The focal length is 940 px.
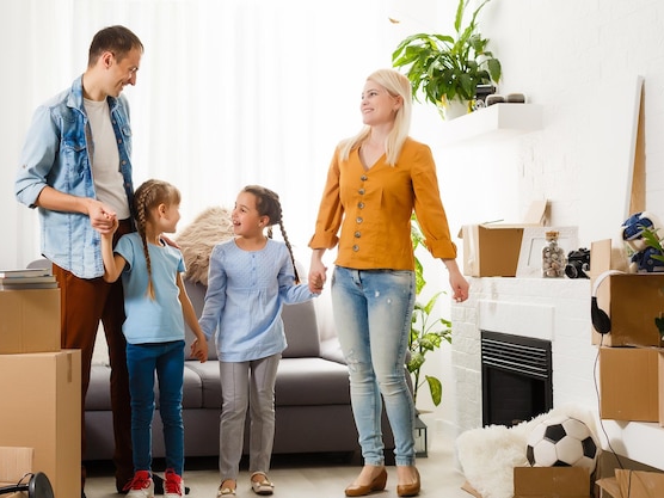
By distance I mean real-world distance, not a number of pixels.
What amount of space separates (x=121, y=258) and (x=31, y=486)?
85 centimetres

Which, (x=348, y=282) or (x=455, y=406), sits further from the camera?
(x=455, y=406)

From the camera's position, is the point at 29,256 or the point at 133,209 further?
the point at 29,256

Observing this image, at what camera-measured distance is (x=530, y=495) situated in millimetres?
2841

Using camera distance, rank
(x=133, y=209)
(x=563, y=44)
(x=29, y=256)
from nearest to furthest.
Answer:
(x=133, y=209), (x=563, y=44), (x=29, y=256)

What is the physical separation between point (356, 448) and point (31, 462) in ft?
5.35

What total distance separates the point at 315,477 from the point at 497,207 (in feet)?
4.93

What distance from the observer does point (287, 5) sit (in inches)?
198

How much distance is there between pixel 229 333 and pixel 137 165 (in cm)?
179

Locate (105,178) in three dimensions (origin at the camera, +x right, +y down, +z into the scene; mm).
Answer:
(-729, -227, 3013)

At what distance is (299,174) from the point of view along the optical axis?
4979 millimetres

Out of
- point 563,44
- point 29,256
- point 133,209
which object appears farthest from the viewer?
point 29,256

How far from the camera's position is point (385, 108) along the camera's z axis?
10.6 feet

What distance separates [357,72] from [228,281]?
204cm

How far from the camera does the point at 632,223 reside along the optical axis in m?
2.76

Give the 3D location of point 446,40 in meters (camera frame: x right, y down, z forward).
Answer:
(0.52, -0.96, 4.30)

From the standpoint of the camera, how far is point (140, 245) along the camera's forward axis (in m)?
3.07

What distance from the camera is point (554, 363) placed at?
324cm

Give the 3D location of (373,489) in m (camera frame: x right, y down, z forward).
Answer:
(0.14, 0.83, 3.25)

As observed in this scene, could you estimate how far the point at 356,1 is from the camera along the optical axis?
5068 millimetres

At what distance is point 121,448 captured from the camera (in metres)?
3.18

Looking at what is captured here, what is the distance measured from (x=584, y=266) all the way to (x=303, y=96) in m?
2.28

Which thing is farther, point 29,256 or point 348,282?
point 29,256
